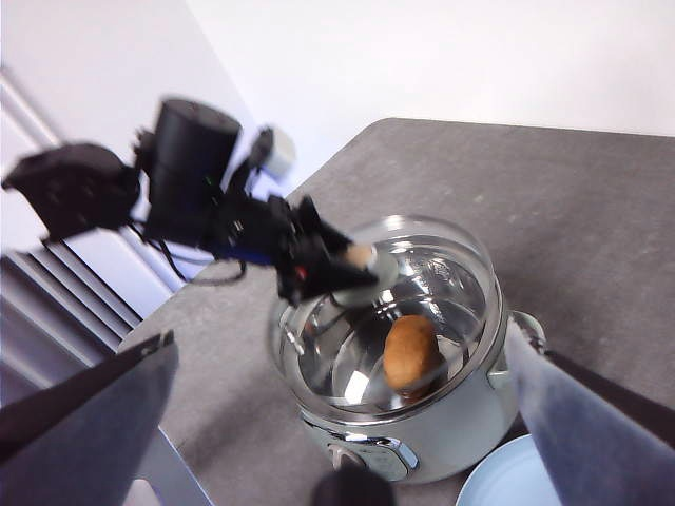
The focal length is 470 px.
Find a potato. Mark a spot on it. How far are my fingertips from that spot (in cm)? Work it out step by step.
Where the fingertips would meet: at (345, 343), depth ≈ 13.4 cm
Potato: at (411, 353), depth ≈ 47.2 cm
Ahead = object depth − fingertip depth = 47.2 − 13.4 = 33.8 cm
Right of the fingertips ≈ 6.6 cm
Down from the fingertips ≈ 7.6 cm
Total distance = √(ahead² + right² + down²) = √(33.8² + 6.6² + 7.6²) = 35.3 cm
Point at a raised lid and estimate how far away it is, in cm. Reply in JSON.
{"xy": [423, 274], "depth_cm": 55.4}
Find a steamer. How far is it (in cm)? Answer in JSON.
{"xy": [423, 423], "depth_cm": 40.3}
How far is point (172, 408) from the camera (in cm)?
71.0
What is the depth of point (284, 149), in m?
0.392
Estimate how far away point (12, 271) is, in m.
1.349
